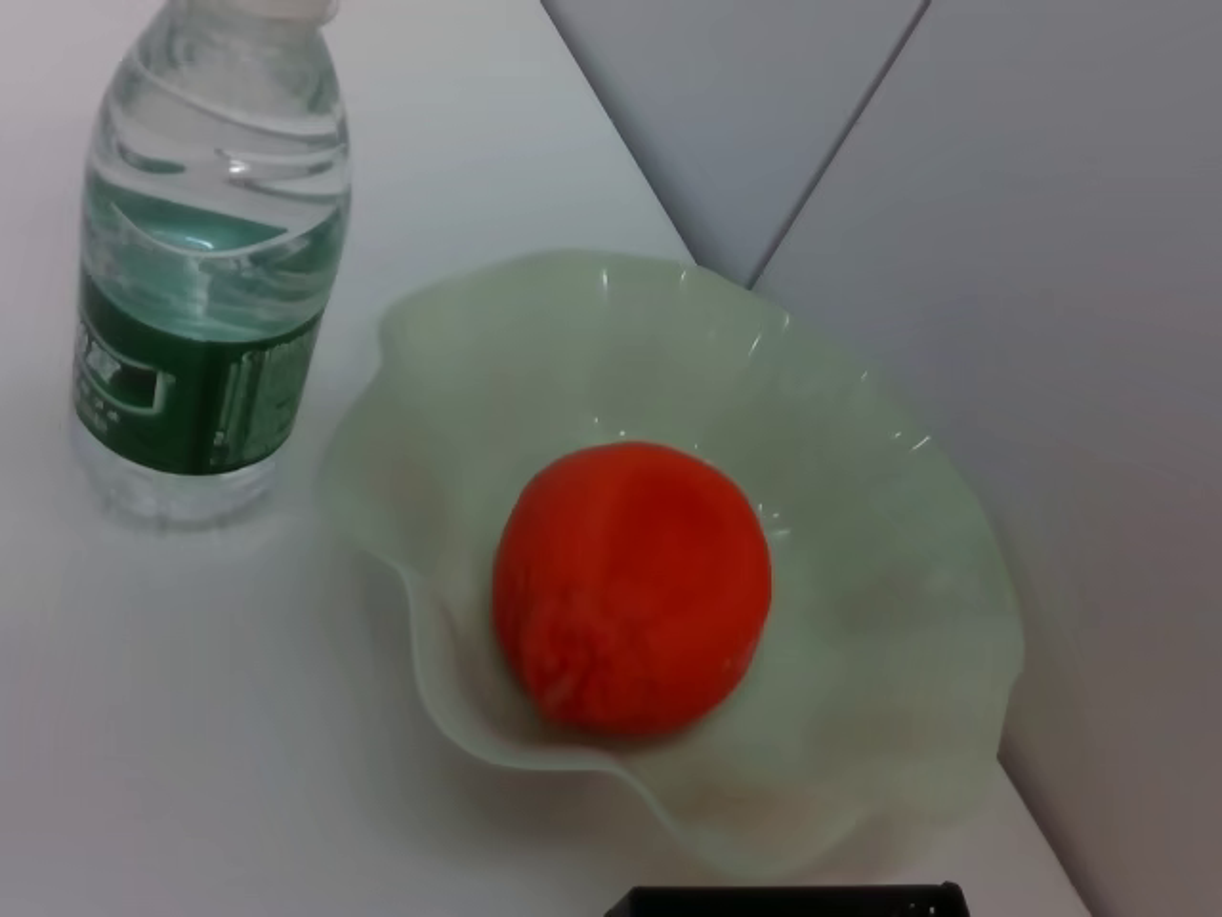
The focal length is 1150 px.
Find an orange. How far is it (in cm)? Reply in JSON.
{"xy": [634, 585], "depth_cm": 30.7}
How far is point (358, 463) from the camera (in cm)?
32.1
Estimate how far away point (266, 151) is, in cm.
24.8
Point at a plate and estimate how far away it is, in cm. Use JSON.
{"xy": [867, 499], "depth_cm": 39.9}
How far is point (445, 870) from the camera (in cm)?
30.3
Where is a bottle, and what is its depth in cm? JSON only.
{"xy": [207, 266], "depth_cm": 26.4}
